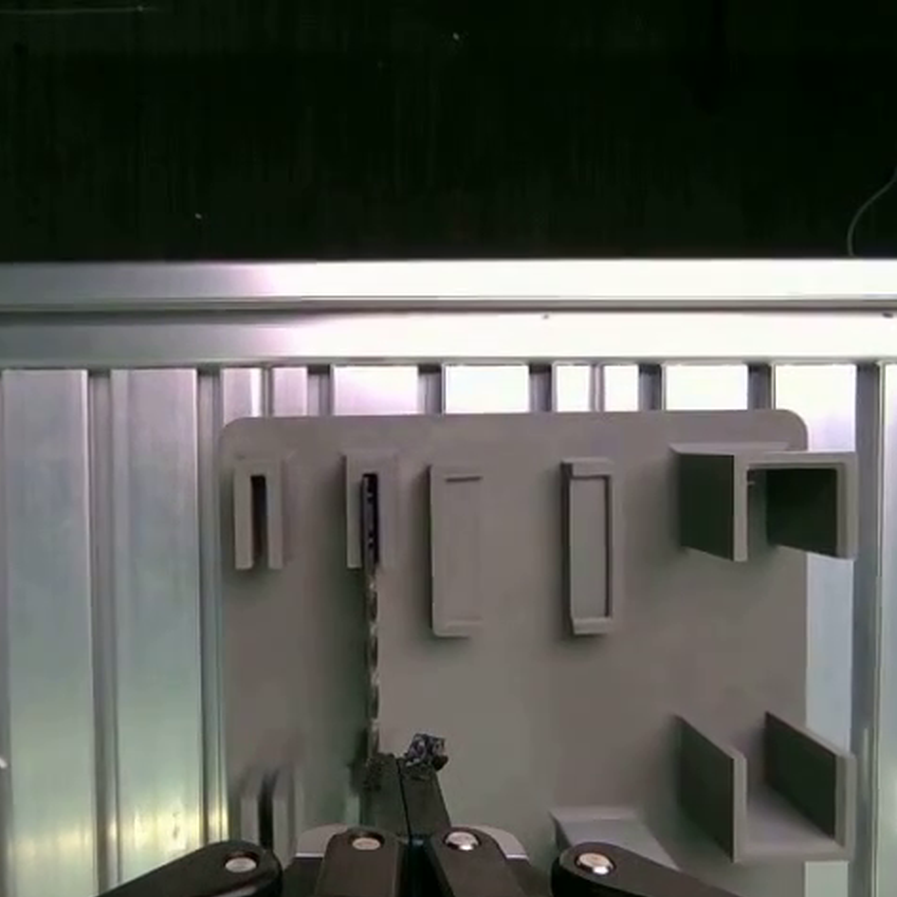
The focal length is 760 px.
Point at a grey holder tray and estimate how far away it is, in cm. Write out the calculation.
Pixel: (594, 577)
Endpoints: (224, 659), (805, 659)
Span in pixels = 805 - 224 = 581 px
Real span: about 20.7 cm
Depth = focal length * real span / span in pixels = 760 * 20.7 / 581 = 27.1 cm
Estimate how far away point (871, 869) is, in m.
0.276
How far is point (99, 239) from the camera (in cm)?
106.2
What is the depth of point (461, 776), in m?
0.268
